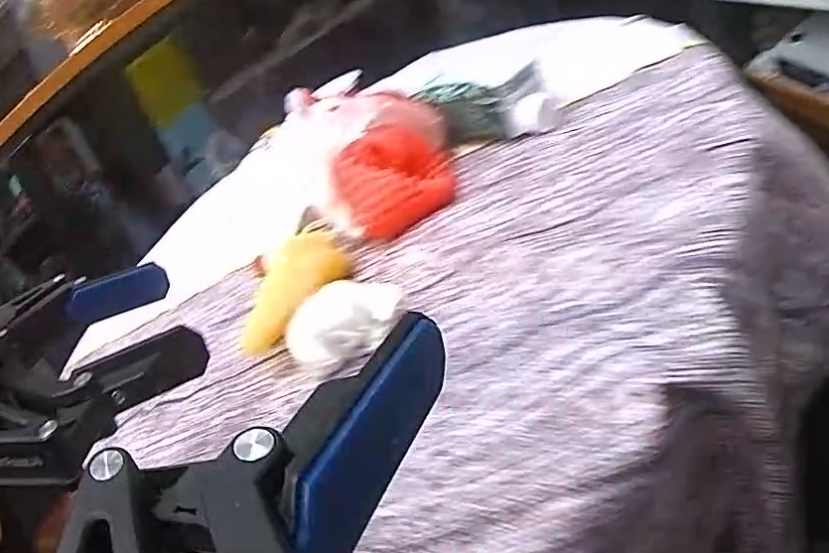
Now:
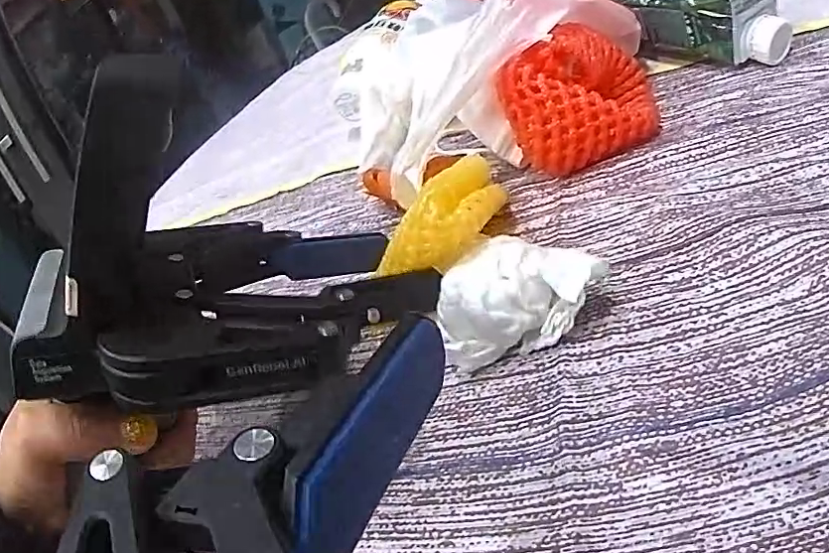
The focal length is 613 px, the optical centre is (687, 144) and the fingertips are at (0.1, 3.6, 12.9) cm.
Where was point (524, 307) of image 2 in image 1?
[353, 328]
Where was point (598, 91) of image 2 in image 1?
[403, 172]
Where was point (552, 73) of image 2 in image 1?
[367, 163]
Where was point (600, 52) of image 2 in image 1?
[404, 142]
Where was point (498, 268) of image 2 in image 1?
[332, 303]
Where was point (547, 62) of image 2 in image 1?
[363, 154]
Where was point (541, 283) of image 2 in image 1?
[363, 309]
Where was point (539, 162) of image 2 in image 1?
[369, 230]
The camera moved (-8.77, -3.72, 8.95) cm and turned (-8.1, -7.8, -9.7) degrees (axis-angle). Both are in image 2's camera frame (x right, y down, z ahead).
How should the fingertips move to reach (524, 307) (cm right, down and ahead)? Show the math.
In image 1: (353, 328)
Lens distortion: too large to triangulate
Depth by eye ≈ 21.0 cm
Right of the camera ≈ -5.9 cm
Down from the camera ≈ 5.9 cm
From the fingertips = (right, down, depth) − fingertips = (-5.9, 5.9, 21.0) − (0.1, 3.6, 12.9) = (-6.0, 2.3, 8.1) cm
Between the fingers? no
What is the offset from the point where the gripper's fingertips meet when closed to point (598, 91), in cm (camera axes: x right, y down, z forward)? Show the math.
In image 1: (403, 172)
Lens distortion: too large to triangulate
Depth by eye ≈ 30.9 cm
Right of the camera = (x − centre x) × depth / focal length = (598 − 687) × 30.9 / 613 = -4.5 cm
Down from the camera = (y − centre y) × depth / focal length = (91 − 144) × 30.9 / 613 = -2.7 cm
From the fingertips = (right, down, depth) − fingertips = (-4.5, -2.7, 30.9) − (0.1, 3.6, 12.9) = (-4.6, -6.3, 18.0) cm
Between the fingers? no
